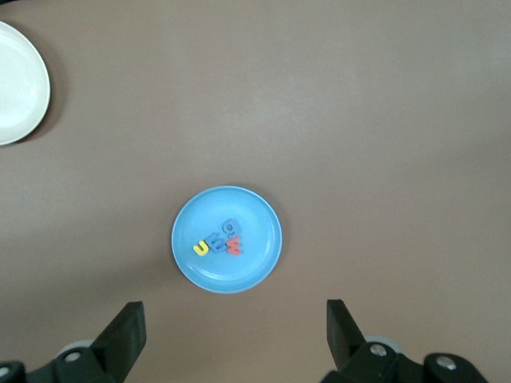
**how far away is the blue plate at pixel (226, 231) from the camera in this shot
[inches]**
It's about 22.5 in away.

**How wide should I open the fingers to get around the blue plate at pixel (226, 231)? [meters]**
The blue plate at pixel (226, 231): about 0.197 m.

